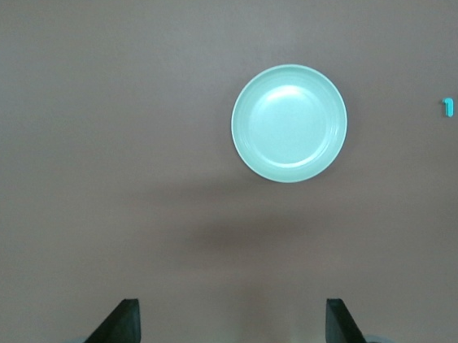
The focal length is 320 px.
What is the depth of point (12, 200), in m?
0.575
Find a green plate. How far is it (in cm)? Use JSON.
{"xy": [290, 114], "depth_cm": 55.0}
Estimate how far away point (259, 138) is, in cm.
55.6
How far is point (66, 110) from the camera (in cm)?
54.1
